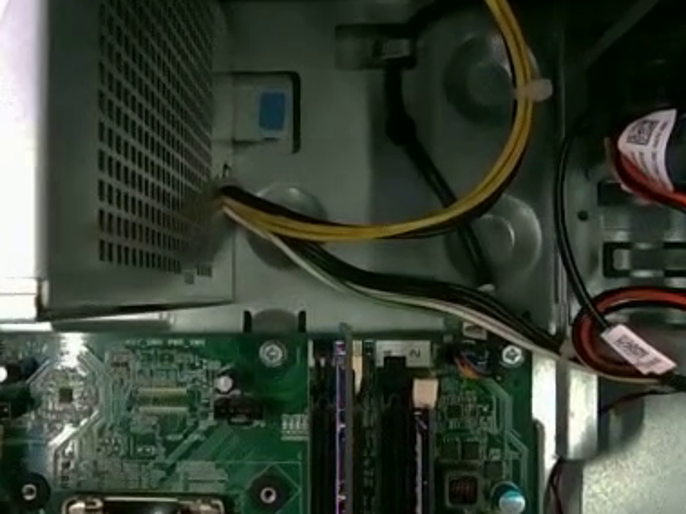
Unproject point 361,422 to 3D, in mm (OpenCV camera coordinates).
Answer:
(5, 50, 215)

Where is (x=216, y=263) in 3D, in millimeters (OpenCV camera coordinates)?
(-35, 2, 197)

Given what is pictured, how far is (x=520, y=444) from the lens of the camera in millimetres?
218

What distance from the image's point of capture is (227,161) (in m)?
0.218

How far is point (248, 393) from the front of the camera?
0.713 feet

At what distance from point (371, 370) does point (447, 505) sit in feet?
0.149

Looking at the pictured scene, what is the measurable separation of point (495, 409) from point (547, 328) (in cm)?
3.0

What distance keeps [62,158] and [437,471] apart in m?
0.163

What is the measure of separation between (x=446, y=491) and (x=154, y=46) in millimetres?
149

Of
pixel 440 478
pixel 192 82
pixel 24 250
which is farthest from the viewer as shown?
pixel 440 478

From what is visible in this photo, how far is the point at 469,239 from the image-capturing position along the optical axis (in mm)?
227

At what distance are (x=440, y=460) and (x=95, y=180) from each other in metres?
0.153

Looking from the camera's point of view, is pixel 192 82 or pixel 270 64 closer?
pixel 192 82

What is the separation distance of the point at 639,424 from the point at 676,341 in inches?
3.60

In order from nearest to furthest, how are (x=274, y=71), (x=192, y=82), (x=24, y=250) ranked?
1. (x=24, y=250)
2. (x=192, y=82)
3. (x=274, y=71)

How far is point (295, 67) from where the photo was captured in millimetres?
234

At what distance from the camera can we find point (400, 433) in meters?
0.209

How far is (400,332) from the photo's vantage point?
0.222 meters

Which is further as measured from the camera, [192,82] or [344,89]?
[344,89]

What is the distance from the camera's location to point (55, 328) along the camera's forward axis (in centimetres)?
21.8

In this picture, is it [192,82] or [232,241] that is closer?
[192,82]

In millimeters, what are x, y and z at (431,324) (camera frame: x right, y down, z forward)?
(27, 21, 223)

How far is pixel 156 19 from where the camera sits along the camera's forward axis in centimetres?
13.3
